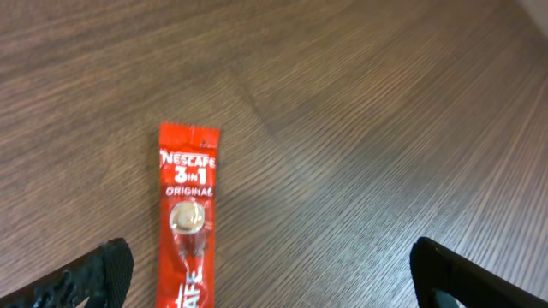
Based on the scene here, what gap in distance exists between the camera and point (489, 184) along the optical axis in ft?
0.874

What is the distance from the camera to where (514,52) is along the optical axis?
0.366m

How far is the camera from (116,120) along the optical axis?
156 mm

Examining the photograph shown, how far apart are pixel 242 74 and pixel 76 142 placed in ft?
0.356

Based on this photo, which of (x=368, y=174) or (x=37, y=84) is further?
(x=368, y=174)

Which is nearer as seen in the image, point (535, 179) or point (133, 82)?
point (133, 82)

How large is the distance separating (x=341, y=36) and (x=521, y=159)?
0.797 feet

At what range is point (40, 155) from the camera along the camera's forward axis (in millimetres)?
138

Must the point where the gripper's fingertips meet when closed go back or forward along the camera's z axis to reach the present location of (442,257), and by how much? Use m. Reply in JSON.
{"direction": "back", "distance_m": 0.017}

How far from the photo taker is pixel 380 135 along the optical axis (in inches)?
9.03

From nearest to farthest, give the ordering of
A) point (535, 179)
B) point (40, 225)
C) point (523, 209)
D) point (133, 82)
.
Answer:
point (40, 225) < point (133, 82) < point (523, 209) < point (535, 179)

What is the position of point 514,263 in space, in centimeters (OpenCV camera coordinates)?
(21.6, 9.9, 24.8)

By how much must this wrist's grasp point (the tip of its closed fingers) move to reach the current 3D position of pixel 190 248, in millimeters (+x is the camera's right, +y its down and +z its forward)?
(-42, 14, 45)

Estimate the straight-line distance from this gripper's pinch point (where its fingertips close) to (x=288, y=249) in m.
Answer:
0.083

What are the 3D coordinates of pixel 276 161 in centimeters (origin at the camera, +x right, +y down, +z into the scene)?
(0.2, 0.4, 18.7)

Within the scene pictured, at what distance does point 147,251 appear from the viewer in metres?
0.144

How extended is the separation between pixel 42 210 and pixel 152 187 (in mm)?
50

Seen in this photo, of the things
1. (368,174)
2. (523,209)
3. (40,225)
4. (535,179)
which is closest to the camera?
(40,225)

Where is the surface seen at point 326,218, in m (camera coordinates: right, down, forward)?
(0.035, 0.043, 0.189)

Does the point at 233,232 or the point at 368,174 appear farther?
the point at 368,174

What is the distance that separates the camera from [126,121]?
158 millimetres

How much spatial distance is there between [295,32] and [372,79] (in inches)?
3.14

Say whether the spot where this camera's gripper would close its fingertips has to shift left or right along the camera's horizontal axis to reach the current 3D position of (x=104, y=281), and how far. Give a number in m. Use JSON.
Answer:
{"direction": "left", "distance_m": 0.049}

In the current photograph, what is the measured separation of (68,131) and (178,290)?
10.1 cm

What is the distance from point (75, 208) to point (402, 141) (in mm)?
234

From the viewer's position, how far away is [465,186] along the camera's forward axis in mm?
252

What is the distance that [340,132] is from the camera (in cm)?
21.4
